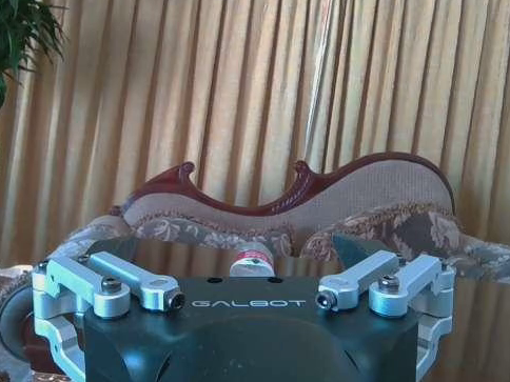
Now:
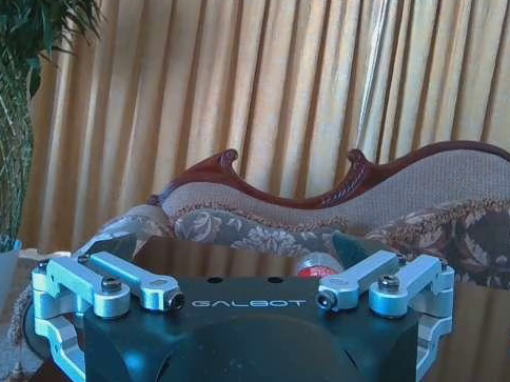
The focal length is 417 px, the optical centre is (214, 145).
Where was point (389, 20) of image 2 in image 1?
[330, 43]
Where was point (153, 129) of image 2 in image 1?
[114, 144]
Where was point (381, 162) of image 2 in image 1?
[326, 172]
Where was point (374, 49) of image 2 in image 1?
[318, 70]
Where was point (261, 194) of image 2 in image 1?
[217, 203]
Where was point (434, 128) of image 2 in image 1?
[372, 141]
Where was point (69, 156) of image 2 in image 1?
[30, 170]
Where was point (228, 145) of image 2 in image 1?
[185, 158]
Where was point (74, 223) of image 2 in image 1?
[35, 236]
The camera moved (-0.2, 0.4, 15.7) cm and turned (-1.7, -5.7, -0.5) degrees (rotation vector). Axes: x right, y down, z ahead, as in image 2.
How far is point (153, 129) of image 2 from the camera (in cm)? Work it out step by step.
Match in image 1: (114, 144)
Lens distortion: small
With the camera's turn undone = (114, 144) rotated by (1.7, 5.7, 0.5) degrees = (157, 131)
Parallax in x = 157 − 153 = 4 px, too small to triangulate
Estimated depth ≈ 246.2 cm
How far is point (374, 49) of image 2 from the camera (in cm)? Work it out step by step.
Match in image 1: (318, 70)
Lens distortion: small
With the camera's turn undone = (318, 70) rotated by (1.7, 5.7, 0.5) degrees = (365, 56)
Parallax in x = 365 − 374 = -9 px, too small to triangulate
Estimated depth ≈ 232.6 cm
